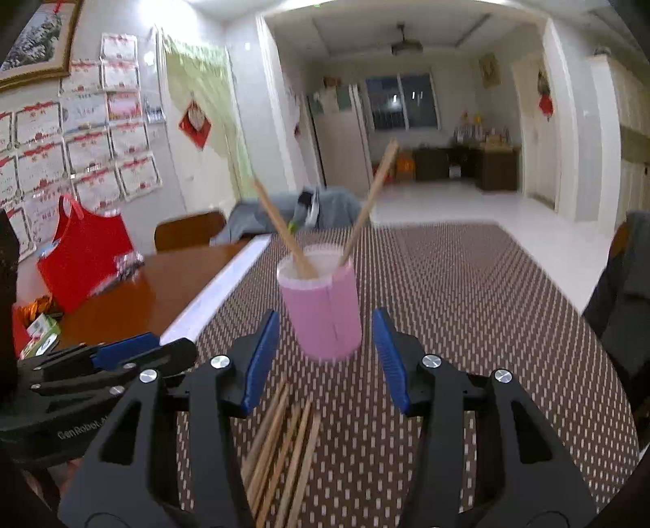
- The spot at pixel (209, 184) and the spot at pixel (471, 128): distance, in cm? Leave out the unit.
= 465
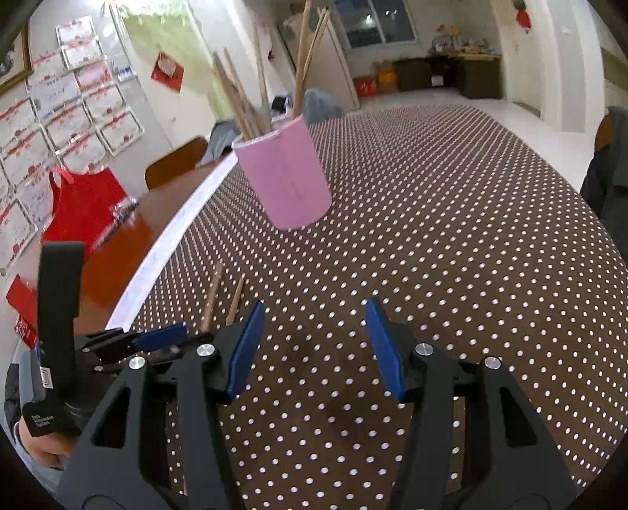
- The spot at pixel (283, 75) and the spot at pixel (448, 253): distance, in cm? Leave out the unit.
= 292
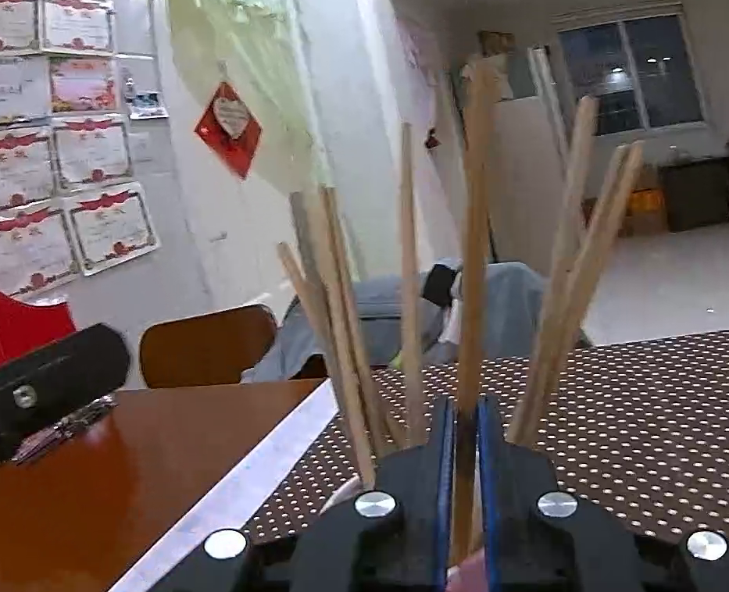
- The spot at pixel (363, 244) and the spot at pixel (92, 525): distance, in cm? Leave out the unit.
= 202
